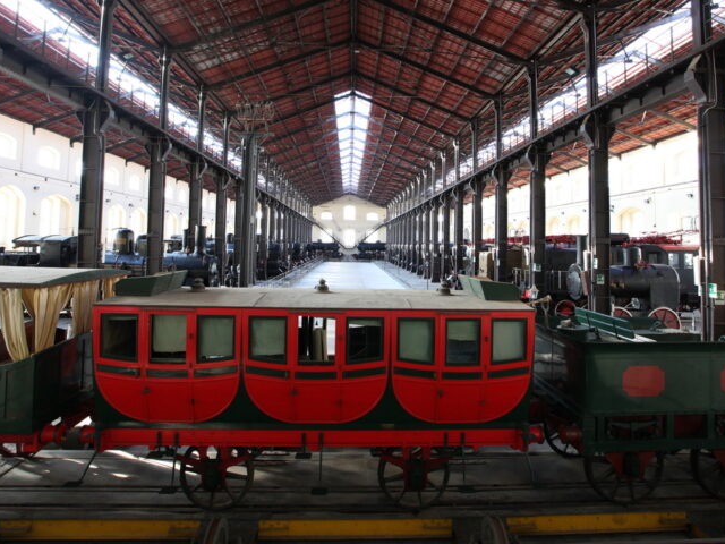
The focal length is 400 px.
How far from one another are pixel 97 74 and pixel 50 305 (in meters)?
11.0

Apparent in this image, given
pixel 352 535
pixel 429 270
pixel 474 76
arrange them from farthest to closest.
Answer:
pixel 429 270 > pixel 474 76 > pixel 352 535

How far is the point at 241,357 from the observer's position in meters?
4.41

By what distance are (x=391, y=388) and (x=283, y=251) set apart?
30968 millimetres

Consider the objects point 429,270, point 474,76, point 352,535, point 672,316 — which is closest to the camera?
point 352,535

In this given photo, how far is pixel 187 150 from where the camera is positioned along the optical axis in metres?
18.4

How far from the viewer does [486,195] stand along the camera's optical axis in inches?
1906

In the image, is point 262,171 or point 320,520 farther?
point 262,171

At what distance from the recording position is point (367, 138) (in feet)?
123

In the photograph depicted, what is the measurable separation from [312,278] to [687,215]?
24.5m

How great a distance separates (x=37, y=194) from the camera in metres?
26.1

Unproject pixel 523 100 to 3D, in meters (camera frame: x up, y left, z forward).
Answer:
(9.71, -9.14, 22.12)

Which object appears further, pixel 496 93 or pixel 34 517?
pixel 496 93

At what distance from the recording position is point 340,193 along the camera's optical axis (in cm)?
7314

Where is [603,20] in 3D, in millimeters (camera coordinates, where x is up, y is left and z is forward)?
(9504, -9123, 14698)

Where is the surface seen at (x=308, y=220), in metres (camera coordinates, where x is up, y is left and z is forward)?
(7.71, 7.95, 59.63)

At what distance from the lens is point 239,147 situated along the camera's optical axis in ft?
92.3

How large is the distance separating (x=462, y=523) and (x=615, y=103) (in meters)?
12.6

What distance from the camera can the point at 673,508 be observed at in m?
4.78

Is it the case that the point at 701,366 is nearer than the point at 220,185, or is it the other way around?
the point at 701,366

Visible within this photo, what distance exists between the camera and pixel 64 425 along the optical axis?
15.1ft

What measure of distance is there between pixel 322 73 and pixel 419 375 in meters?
23.6

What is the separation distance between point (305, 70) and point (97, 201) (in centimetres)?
1460
